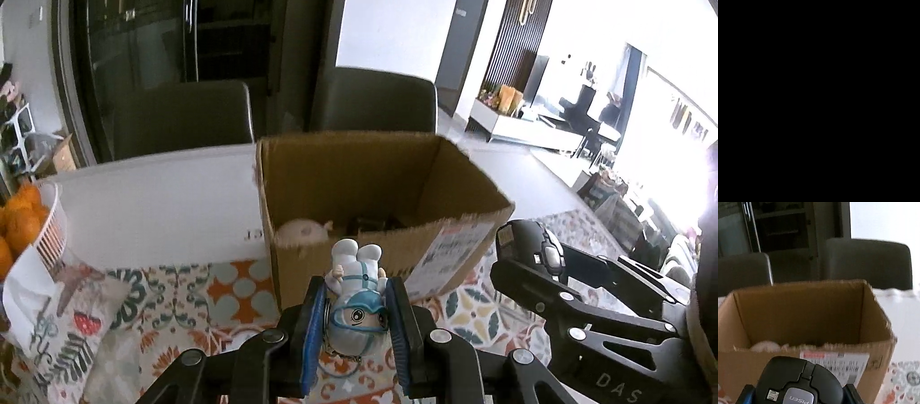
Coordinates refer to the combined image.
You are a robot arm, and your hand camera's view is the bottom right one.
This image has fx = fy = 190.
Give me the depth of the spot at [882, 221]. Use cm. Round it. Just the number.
125
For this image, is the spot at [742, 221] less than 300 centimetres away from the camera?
yes
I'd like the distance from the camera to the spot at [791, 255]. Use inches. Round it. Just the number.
123
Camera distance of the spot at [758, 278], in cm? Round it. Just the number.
65
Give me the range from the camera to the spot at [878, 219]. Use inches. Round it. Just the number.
49
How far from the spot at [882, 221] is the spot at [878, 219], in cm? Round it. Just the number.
3
